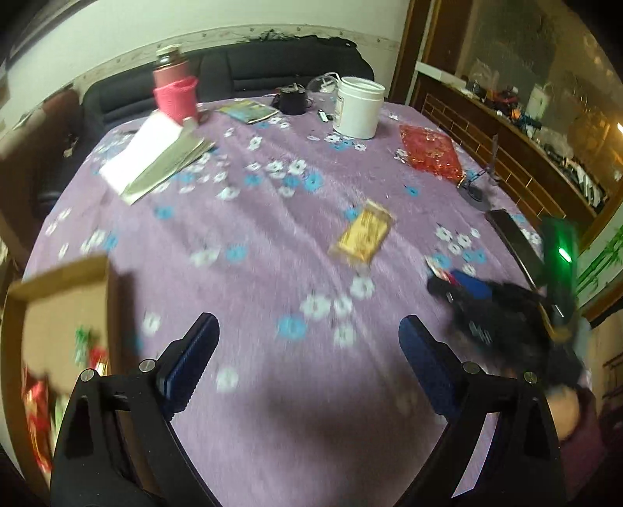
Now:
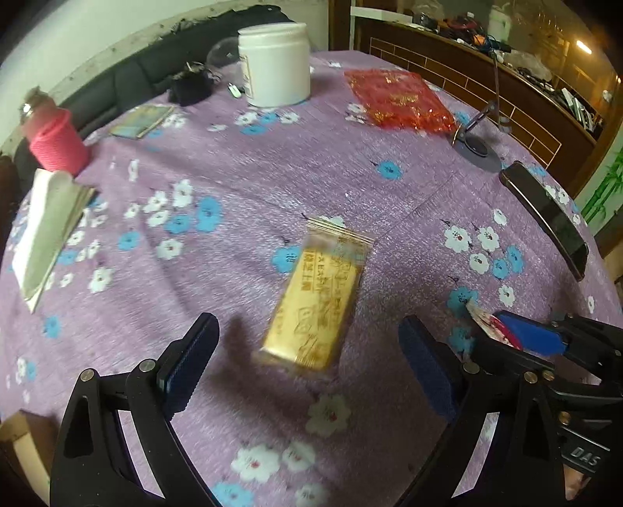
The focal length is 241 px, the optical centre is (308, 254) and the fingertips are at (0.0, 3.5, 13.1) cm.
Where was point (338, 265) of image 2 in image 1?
[379, 221]
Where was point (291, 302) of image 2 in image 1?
[354, 229]
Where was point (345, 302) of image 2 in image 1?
[380, 236]
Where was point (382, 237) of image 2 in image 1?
[401, 219]
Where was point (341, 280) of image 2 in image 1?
[379, 227]
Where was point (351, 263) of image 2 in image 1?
[385, 222]
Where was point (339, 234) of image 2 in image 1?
[380, 211]
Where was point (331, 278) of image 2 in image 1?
[375, 224]
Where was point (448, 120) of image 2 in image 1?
[458, 173]
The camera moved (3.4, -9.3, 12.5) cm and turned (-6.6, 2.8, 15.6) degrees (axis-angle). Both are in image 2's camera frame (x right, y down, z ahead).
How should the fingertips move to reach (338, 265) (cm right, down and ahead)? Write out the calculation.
Same point in image 1: (379, 221)
Lens distortion: small
With the camera's turn undone = (379, 221) rotated by (6.6, -2.8, -15.6) degrees = (353, 176)
Parallax in y = 176 - 265 = -89 px
Pixels from centre = 176 - 254 = -78 px
Depth = (focal length * move down - pixels from centre * move ahead) / parallax = (241 * (-9.3) - (-78) * 12.5) / (-89) = (-2241.3 - (-975)) / (-89) = -1266.3 / (-89) = 14.2 cm
Right of the camera = (x - centre x) * depth / focal length = (338 - 308) * 14.2 / 241 = 1.8 cm
Down from the camera = (y - centre y) * depth / focal length = (265 - 254) * 14.2 / 241 = 0.6 cm
From the fingertips = (right, down, depth) - fingertips = (1.8, 0.6, 14.2) - (0.0, 3.5, 13.1) = (1.8, -2.9, 1.1) cm
Between the fingers? no
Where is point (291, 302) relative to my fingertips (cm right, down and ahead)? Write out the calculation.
Same point in image 1: (354, 229)
Lens distortion: small
With the camera's turn undone = (354, 229) rotated by (6.6, -2.8, -15.6) degrees = (331, 191)
Parallax in y = 191 - 302 = -111 px
Pixels from centre = 191 - 254 = -63 px
Depth = (focal length * move down - pixels from centre * move ahead) / parallax = (241 * (-9.3) - (-63) * 12.5) / (-111) = (-2241.3 - (-787.5)) / (-111) = -1453.8 / (-111) = 13.1 cm
Right of the camera = (x - centre x) * depth / focal length = (291 - 308) * 13.1 / 241 = -0.9 cm
Down from the camera = (y - centre y) * depth / focal length = (302 - 254) * 13.1 / 241 = 2.6 cm
From the fingertips = (right, down, depth) - fingertips = (-0.9, 2.6, 13.1) - (0.0, 3.5, 13.1) = (-0.9, -0.9, 0.0) cm
Between the fingers? yes
